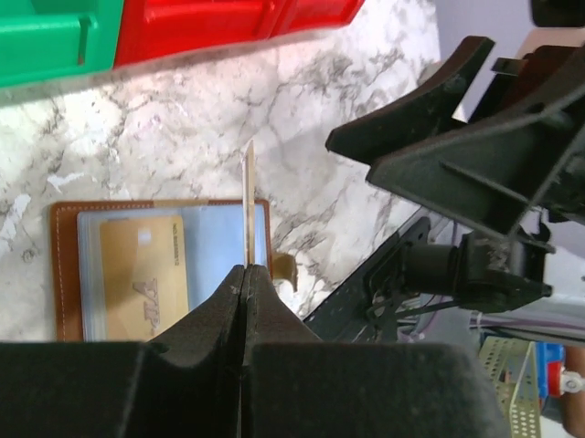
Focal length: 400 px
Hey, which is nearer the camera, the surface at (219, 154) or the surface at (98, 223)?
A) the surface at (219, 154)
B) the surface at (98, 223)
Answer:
B
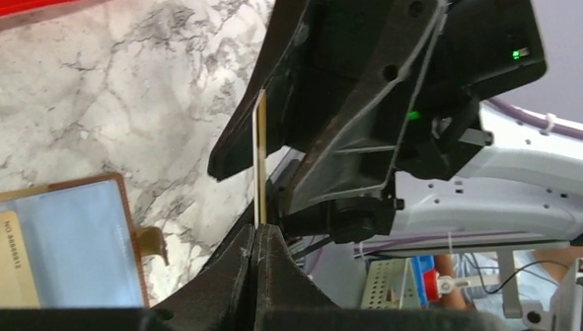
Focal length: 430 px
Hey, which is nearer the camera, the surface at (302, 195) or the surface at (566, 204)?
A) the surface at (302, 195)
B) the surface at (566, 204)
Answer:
A
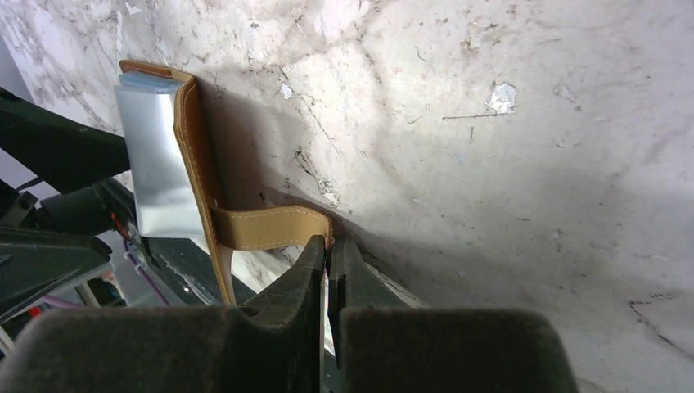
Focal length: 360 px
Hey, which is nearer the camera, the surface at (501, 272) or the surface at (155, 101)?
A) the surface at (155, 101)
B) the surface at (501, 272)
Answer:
B
